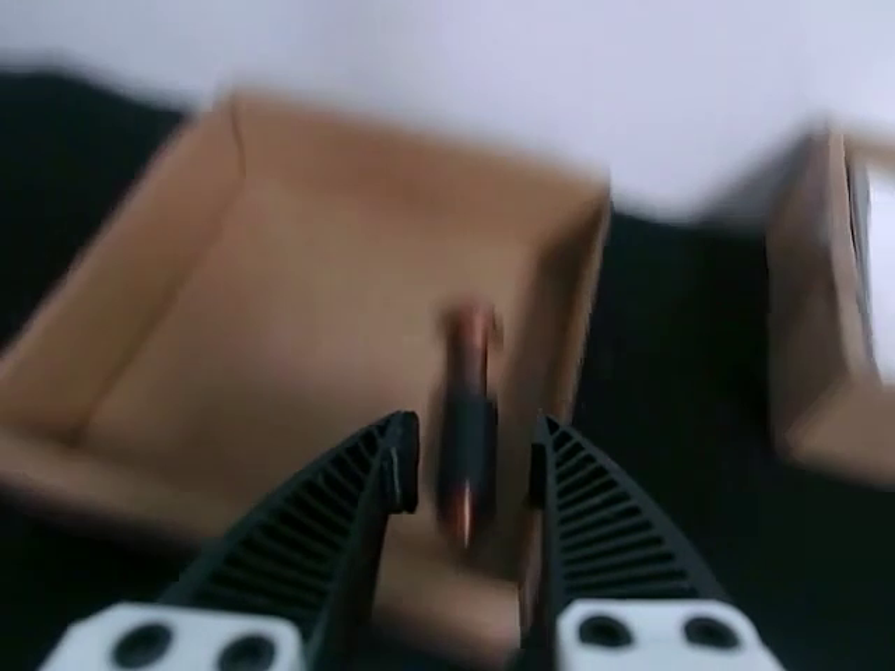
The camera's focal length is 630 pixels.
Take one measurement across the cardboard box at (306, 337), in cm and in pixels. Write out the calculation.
Real size ≈ 15.4 cm
Opposite edges: (67, 279), (570, 401)
Size in the image = sqrt((570 - 67)^2 + (401 - 279)^2) = 518 px
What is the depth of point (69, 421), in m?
0.194
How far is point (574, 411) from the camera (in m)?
0.217
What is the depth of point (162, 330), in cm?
22.4
